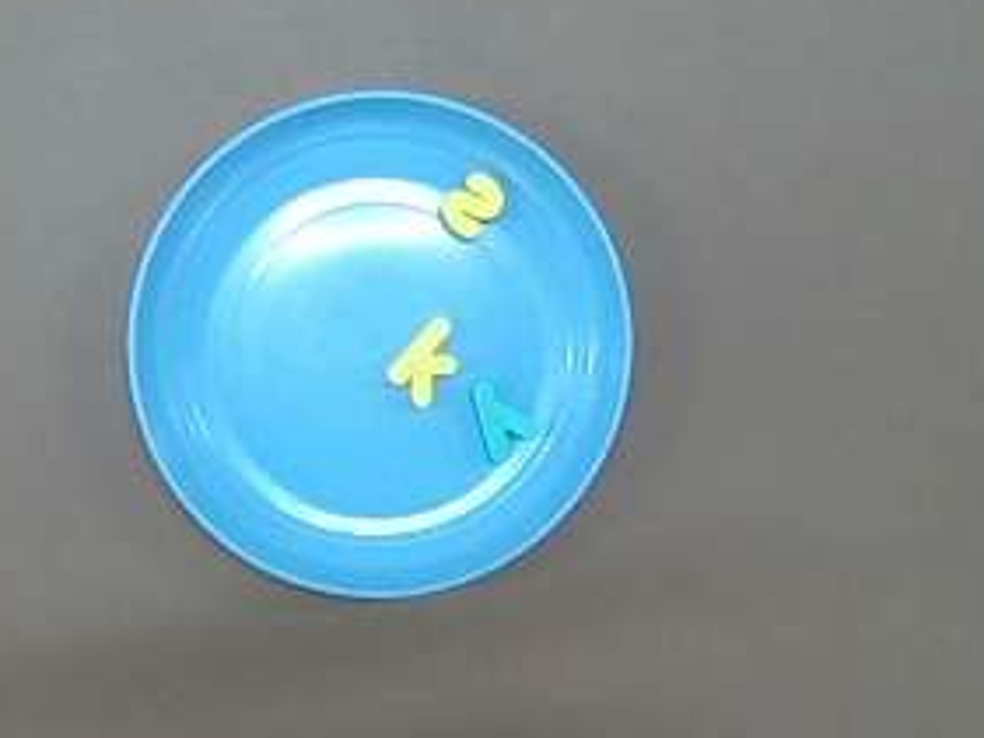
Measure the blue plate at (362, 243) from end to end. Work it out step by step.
Real size: about 19.6 cm
Endpoints: (381, 92), (381, 596)
Apparent size = 596 - 92 = 504 px
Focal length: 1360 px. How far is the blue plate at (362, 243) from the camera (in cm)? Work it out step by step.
Depth = focal length * real size / apparent size = 1360 * 19.6 / 504 = 52.9 cm
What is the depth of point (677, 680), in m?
0.578
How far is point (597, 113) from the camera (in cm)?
54.1
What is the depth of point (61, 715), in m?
0.574
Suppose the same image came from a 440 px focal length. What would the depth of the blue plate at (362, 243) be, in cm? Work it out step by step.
Depth = focal length * real size / apparent size = 440 * 19.6 / 504 = 17.1 cm
